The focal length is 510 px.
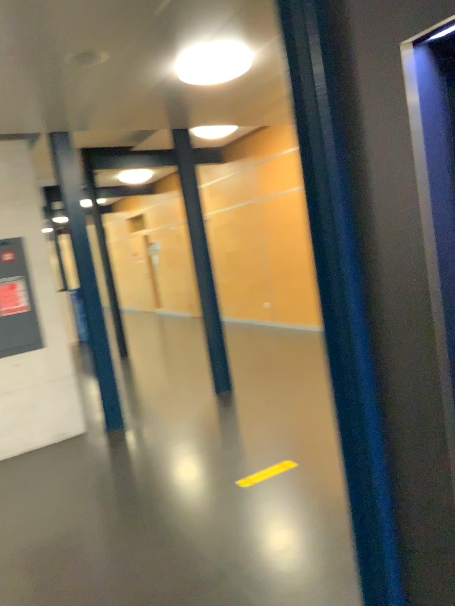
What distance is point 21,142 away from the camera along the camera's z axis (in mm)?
4199

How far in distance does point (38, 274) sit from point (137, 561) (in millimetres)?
2616

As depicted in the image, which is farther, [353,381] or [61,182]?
[61,182]

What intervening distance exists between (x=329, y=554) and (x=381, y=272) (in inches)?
58.5

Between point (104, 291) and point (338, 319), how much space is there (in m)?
3.08

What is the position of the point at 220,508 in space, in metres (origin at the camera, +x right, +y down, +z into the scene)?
(-0.03, 1.18, 2.81)

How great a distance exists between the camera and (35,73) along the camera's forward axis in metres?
2.84

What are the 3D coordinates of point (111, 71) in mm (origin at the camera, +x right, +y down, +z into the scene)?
(-672, -1317, 2961)

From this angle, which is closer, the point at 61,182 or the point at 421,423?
the point at 421,423

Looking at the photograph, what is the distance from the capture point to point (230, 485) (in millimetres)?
3064

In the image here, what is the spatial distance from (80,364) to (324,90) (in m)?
3.64

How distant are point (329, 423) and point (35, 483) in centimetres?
216

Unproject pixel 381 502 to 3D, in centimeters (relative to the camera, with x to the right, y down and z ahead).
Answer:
(51, 68, 168)

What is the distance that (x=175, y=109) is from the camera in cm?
393

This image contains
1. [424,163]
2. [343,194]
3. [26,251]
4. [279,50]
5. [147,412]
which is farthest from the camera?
[147,412]

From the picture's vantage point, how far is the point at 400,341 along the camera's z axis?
146cm

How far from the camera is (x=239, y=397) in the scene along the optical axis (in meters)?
4.79

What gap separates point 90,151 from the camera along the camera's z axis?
4.55 metres

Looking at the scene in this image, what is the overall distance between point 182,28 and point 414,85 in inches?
66.0

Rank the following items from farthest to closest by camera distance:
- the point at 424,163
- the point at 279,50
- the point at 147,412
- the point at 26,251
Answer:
the point at 147,412 → the point at 26,251 → the point at 279,50 → the point at 424,163

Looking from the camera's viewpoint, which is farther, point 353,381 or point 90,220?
point 90,220

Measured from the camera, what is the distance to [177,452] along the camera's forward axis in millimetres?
3701

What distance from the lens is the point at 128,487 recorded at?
10.7 feet
